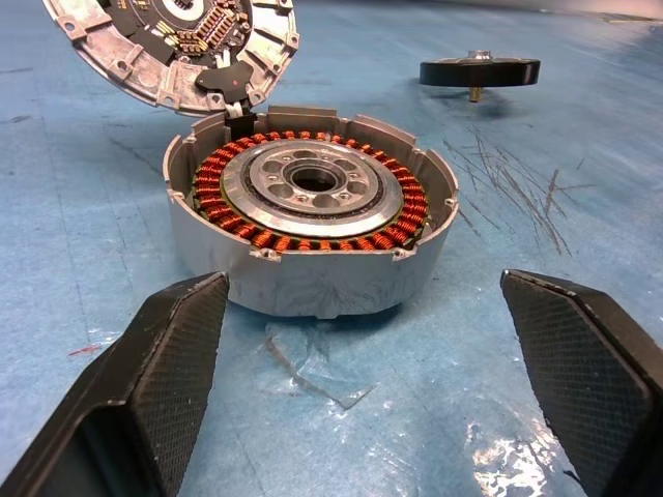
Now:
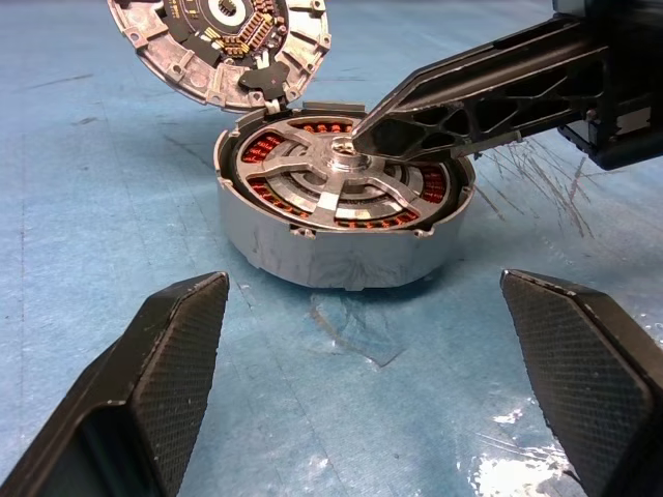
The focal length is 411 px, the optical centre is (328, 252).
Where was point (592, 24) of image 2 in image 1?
moved
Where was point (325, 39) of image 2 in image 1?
[293, 39]
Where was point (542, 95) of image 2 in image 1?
moved
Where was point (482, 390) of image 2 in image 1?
[460, 434]
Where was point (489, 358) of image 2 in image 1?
[467, 395]
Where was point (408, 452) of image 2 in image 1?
out of view
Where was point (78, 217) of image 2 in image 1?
out of view
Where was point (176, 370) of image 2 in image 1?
on the gripper
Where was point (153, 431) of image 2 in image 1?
on the gripper
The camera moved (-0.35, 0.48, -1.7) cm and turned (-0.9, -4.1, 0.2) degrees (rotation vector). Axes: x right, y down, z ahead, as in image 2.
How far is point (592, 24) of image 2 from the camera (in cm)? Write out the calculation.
Same point in image 1: it moved, so can't triangulate
Depth ≈ 11.4 cm
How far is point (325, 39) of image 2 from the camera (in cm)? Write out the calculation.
Same point in image 1: (293, 39)
Lens distortion: small
With the camera's turn undone = (293, 39) rotated by (0.9, 4.1, -0.2) degrees = (322, 32)
Disparity in y = 32 − 39 = -7 px, too small to triangulate
Depth ≈ 18.8 cm
